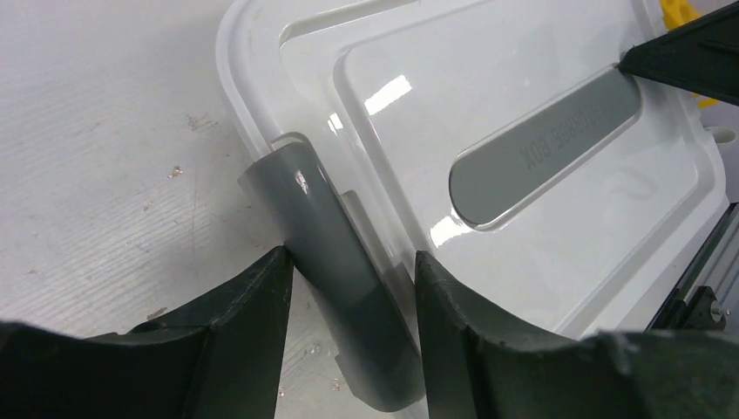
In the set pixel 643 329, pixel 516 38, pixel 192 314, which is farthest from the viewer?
pixel 643 329

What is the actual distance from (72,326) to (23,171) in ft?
0.309

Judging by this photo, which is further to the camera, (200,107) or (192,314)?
(200,107)

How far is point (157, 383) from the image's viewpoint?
54mm

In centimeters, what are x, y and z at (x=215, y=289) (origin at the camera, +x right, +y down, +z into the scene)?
(-4.0, 2.0, 9.8)

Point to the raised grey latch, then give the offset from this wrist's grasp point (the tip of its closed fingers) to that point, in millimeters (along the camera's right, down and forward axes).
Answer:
(335, 263), offset (-5, -1, -24)

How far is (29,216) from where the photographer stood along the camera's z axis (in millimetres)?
214

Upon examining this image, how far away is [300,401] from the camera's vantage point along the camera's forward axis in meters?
0.273

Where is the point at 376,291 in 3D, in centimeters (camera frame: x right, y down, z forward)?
(0.3, 2.7, 13.1)

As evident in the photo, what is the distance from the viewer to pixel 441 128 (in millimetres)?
157

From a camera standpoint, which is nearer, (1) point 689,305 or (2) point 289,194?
(2) point 289,194

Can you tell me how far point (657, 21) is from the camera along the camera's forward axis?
240 millimetres

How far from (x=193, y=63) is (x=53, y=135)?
0.096m

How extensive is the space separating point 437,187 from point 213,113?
0.186m

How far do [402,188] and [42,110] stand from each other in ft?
0.741

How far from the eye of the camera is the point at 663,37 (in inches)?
8.33

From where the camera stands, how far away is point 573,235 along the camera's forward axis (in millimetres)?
187

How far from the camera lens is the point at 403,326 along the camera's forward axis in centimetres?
13.7
